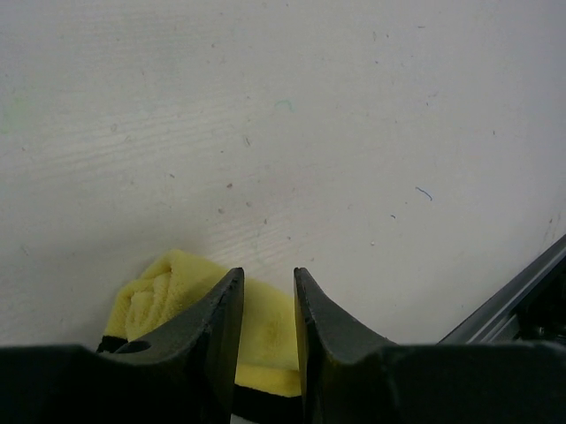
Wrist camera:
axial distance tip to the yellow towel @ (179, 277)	0.8 cm.
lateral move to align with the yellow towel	4.5 cm to the left.
